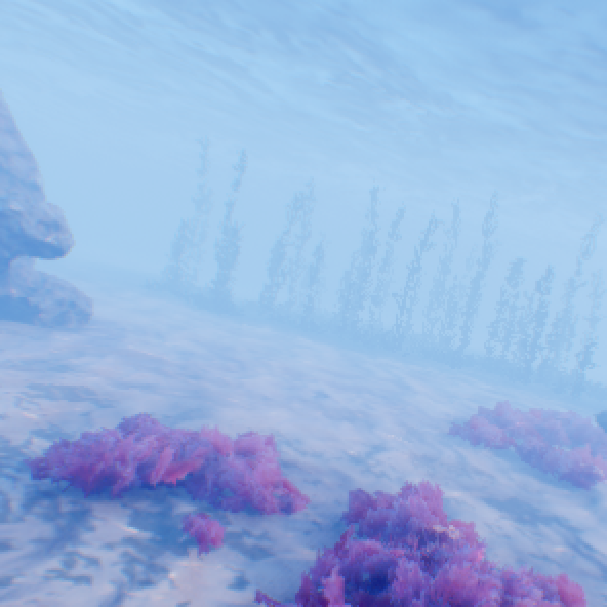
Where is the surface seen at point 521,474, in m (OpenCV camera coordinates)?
(4.19, 3.27, 11.74)

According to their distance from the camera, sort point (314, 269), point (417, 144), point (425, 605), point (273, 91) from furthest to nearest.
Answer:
point (417, 144) > point (273, 91) > point (314, 269) > point (425, 605)

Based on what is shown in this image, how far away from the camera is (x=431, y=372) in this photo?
85.4 ft

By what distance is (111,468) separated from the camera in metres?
7.28

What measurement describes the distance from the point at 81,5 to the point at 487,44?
2086 centimetres

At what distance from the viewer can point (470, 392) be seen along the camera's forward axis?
22223 mm

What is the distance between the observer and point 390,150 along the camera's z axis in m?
48.9

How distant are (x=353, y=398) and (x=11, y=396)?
26.2 feet

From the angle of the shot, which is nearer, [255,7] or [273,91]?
[255,7]

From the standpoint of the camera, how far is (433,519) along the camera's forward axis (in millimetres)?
6728

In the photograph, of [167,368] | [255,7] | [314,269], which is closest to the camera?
[167,368]

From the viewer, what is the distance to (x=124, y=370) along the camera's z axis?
1416 centimetres

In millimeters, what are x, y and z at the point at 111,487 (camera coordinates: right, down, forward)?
(-1968, 1992, 7319)

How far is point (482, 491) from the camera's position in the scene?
1013 centimetres

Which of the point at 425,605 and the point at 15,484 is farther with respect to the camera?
the point at 15,484

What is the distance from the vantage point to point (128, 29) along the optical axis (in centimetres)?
3765

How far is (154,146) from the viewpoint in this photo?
8343cm

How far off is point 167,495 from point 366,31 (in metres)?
24.3

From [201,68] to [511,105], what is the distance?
18880 millimetres

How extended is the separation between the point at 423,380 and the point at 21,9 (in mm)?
31002

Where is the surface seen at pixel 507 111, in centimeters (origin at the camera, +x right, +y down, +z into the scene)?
(1027, -939, 3216)

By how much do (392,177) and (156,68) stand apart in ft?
75.9

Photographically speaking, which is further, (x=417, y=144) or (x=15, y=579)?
(x=417, y=144)
